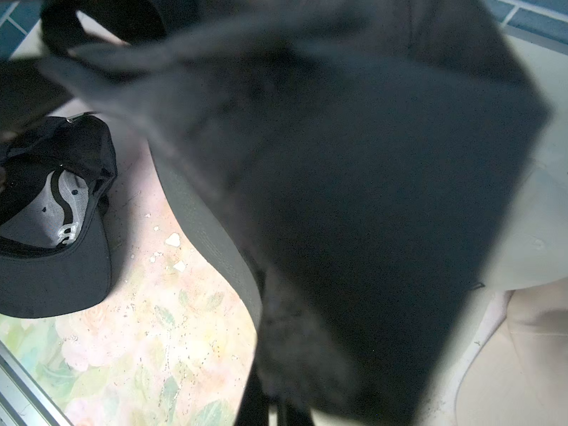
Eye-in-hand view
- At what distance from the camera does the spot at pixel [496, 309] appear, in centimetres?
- 27.6 centimetres
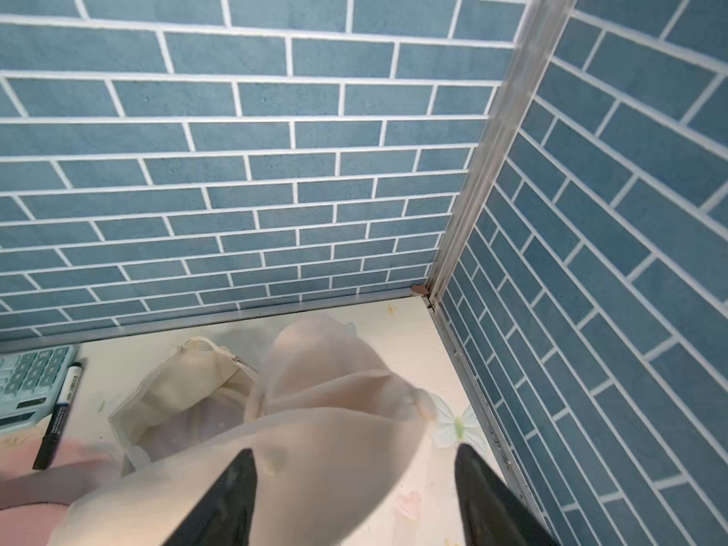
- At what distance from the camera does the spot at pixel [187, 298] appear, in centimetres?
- 56.6 centimetres
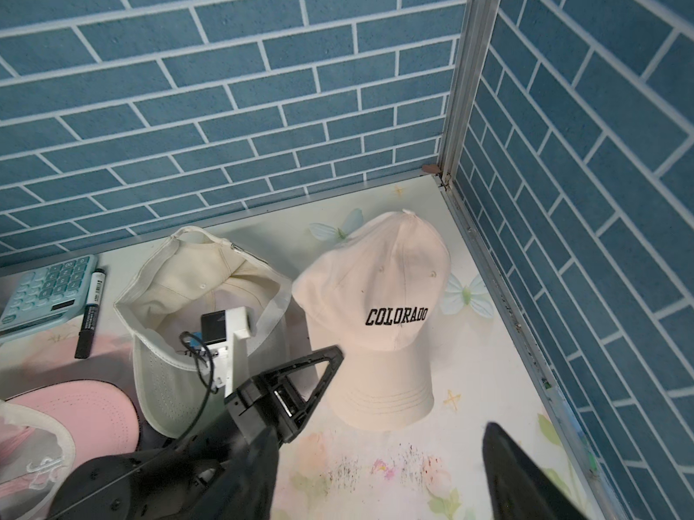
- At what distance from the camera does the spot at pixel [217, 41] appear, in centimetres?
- 40.3 centimetres
